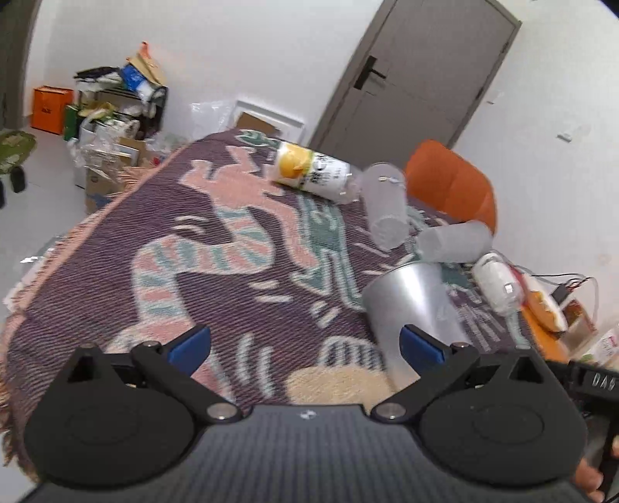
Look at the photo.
- What depth would a depth sensor at the camera report for the patterned cloth at 193,279?
- 0.23 meters.
- Depth of the grey door at 414,81 from the viewer?
- 1.43 meters.
- If you measured straight from the grey door at 414,81 to the patterned cloth at 193,279 with a ruler, what would you get?
- 1.80 meters.
- If you stretched a string from the point at 171,349 straight to the point at 295,95, how long would it be?
- 1.76 meters.
